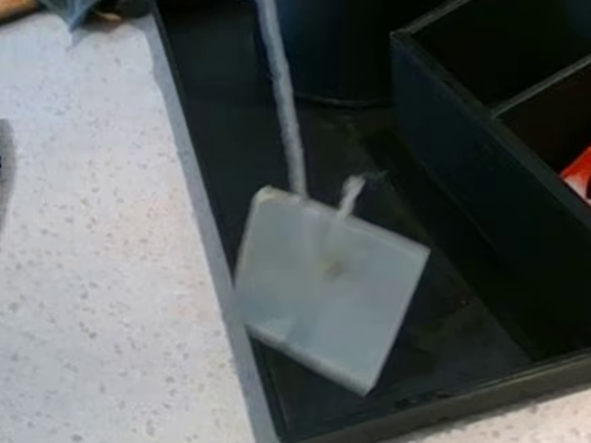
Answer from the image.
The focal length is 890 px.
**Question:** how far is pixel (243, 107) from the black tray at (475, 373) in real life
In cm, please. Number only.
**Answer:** 22.4

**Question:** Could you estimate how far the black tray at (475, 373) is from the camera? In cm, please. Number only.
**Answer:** 33.5

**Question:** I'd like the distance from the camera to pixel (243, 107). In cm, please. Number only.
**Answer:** 49.8

